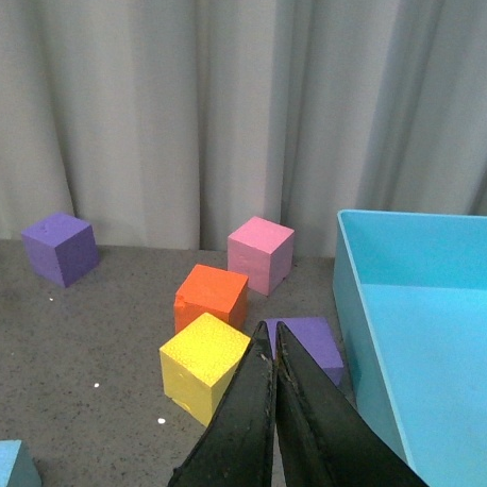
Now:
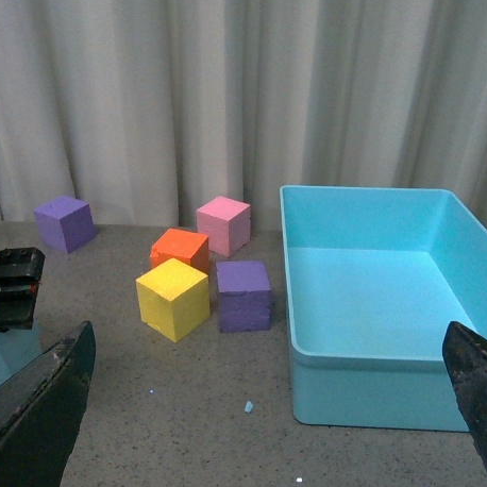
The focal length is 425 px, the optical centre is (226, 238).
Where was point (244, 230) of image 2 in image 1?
[285, 261]
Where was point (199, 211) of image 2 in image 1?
[231, 237]
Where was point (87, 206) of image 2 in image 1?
[89, 228]
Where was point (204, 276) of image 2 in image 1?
[250, 341]
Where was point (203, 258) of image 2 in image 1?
[240, 305]
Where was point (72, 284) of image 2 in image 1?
[71, 334]
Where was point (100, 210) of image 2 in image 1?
[104, 227]
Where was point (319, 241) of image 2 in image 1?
[378, 276]
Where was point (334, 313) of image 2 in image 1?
[415, 384]
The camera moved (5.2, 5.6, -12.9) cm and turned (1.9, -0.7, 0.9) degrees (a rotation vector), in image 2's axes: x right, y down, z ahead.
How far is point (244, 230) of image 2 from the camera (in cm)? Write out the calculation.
Match in image 1: (285, 261)
Lens distortion: small
Corrected for the turn = (285, 261) rotated by (-1.9, 0.7, -0.9) degrees = (291, 274)
Shift in x = 291 - 244 = 47 px
Pixels from centre = 291 - 226 = 65 px
Depth = (focal length * move right - pixels from centre * move ahead) / shift = (425 * 5.2 - 65 * (-12.9)) / 47 = (2210 - (-838.5)) / 47 = 3048.5 / 47 = 64.9 cm
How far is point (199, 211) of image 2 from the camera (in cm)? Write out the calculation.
Match in image 1: (231, 237)
Lens distortion: small
Corrected for the turn = (231, 237) rotated by (-1.9, 0.7, -0.9) degrees = (236, 251)
Shift in y = 251 - 211 = 40 px
Pixels from centre = 251 - 238 = 13 px
Depth = (focal length * move down - pixels from centre * move ahead) / shift = (425 * 5.6 - 13 * (-12.9)) / 40 = (2380 - (-167.7)) / 40 = 2547.7 / 40 = 63.7 cm
